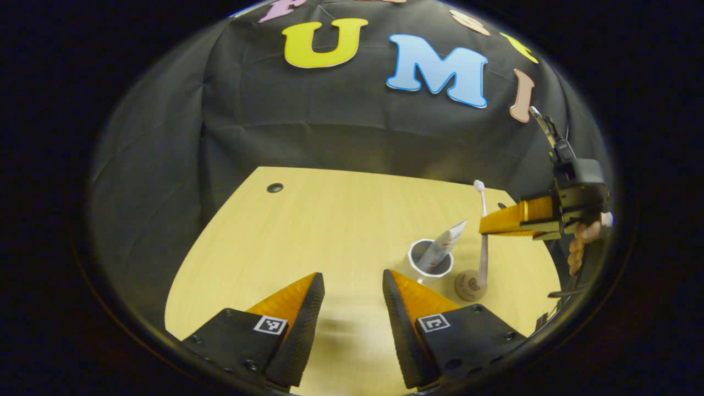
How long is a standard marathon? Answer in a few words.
About 42.2 kilometres
What distance separates the spot at (445,229) from the toothpaste @ (444,248), in centimeters? Digits only.
25.7
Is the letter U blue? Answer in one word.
No
Pick the nearer of the spot at (445,229) and the spot @ (468,285).
spot @ (468,285)
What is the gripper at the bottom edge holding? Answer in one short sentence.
It isn't holding anything.
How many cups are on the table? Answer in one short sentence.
There is one cup on the table.
Work out how far the worktop @ (330,220) is from the camera's viewpoint. [centimeters] Digits only.
46.4
Does the toothpaste @ (444,248) fall at a range of less than 10 cm from the camera? (Y/N)
N
